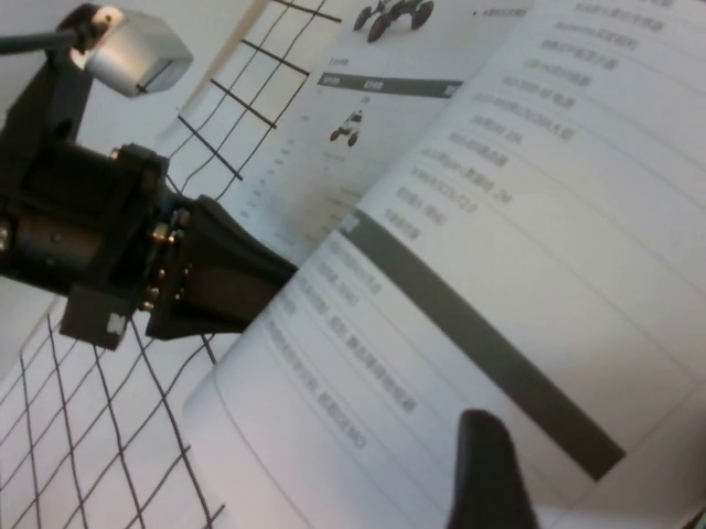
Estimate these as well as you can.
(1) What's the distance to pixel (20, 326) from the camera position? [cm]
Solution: 55.3
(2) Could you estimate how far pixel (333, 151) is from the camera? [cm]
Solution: 34.2
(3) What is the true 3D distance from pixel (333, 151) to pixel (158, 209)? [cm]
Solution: 11.4
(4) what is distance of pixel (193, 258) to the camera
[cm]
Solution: 25.9
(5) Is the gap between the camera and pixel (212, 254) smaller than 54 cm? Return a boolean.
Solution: true
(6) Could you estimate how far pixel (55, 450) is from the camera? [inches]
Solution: 17.1
